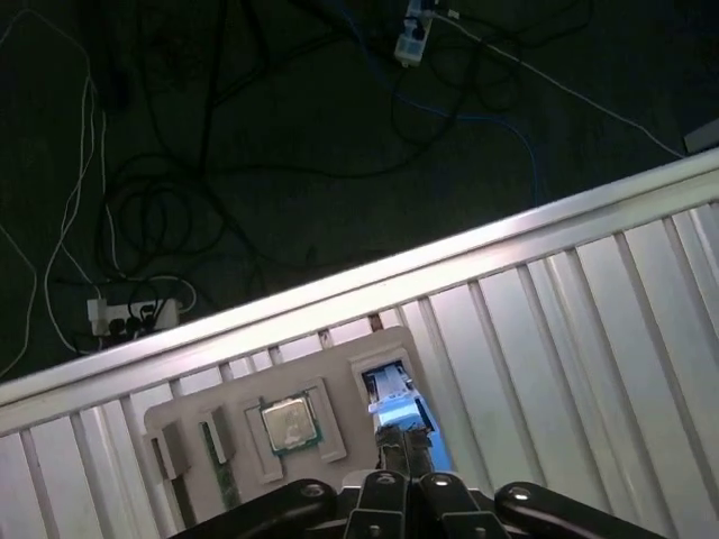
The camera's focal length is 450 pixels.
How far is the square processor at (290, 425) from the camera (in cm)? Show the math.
True span ≈ 3.6 cm
Edge pixels: (283, 400), (298, 448)
Span in pixels = sqrt((298 - 283)^2 + (448 - 400)^2) = 50 px
Depth = focal length * true span / span in pixels = 450 * 3.6 / 50 = 32.4 cm
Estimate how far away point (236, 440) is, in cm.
31.9
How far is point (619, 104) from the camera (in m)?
1.18
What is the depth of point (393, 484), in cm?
10.8
